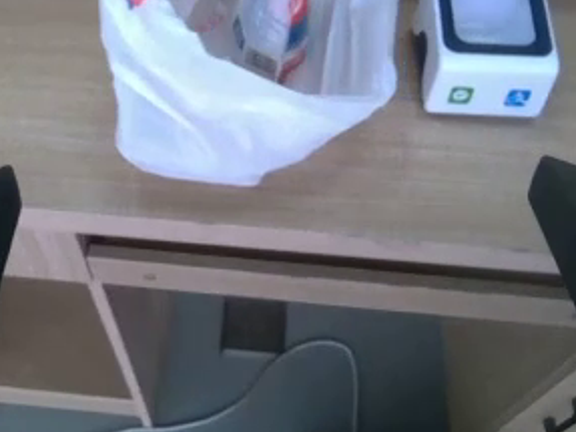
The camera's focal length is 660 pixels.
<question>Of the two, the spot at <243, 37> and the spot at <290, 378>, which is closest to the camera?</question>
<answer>The spot at <243, 37>, it seems.</answer>
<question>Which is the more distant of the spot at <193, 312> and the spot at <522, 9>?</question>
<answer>The spot at <193, 312>, by depth.</answer>
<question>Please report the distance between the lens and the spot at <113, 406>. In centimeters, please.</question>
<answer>Looks like 101 cm.</answer>
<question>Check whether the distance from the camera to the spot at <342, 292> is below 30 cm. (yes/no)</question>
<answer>no</answer>
